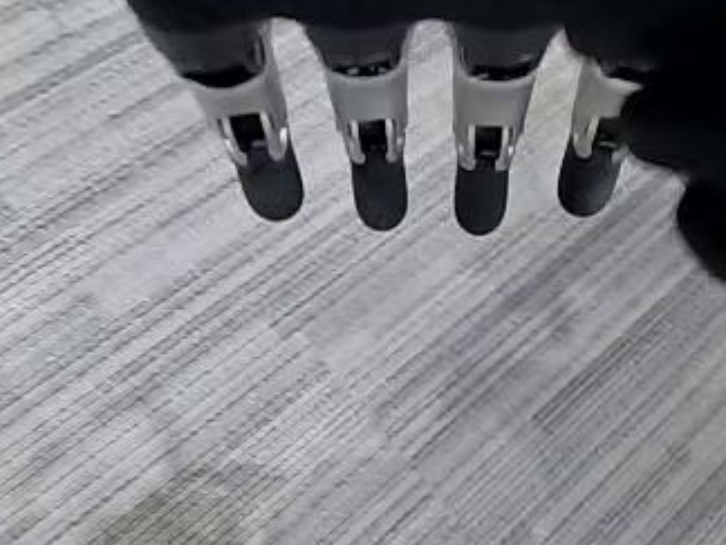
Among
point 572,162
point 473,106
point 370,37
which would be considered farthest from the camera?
point 572,162

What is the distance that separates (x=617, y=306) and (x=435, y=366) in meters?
0.203

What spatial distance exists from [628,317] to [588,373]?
0.251 feet

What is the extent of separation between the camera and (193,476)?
58.5 centimetres

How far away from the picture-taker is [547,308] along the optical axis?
2.192 feet

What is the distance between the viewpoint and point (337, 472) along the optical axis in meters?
0.598

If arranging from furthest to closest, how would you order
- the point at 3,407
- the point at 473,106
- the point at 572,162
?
the point at 3,407 → the point at 572,162 → the point at 473,106

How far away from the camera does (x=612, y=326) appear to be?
2.211ft

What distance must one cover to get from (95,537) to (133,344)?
0.156 m

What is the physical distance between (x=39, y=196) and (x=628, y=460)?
57.1 cm

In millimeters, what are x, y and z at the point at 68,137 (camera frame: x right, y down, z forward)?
(-240, -107, 652)

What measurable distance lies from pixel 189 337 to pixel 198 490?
0.128 m

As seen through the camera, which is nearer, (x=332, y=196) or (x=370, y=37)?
(x=370, y=37)

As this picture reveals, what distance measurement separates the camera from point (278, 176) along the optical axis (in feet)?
0.584

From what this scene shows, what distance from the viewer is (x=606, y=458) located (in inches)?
24.97

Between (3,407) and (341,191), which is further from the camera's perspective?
(341,191)

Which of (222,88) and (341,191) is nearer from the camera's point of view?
(222,88)

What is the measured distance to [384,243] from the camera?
66.2 cm

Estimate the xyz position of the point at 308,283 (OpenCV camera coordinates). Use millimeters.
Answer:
(-48, 11, 642)

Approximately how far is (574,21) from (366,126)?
0.364 feet

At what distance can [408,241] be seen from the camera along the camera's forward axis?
2.185 feet

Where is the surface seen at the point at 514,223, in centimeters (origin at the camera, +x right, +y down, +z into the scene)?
(14.9, -4.9, 68.6)

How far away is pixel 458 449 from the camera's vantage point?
616 mm
